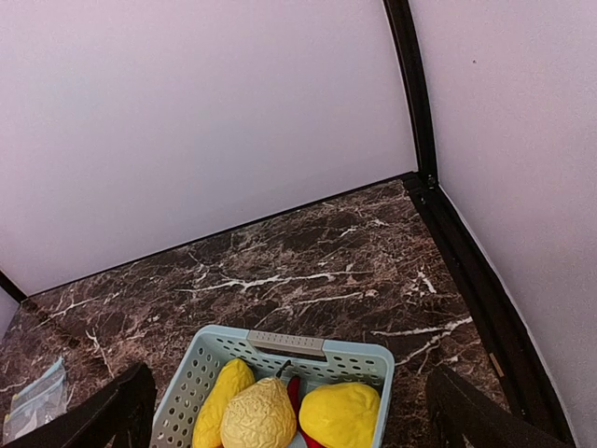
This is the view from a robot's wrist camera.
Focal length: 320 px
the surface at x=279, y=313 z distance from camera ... 16.3 in
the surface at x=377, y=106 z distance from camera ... 19.2 in
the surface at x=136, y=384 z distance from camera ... 3.2 in
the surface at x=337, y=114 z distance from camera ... 19.5 in
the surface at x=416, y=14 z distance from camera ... 14.1 in
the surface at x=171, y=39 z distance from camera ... 16.1 in
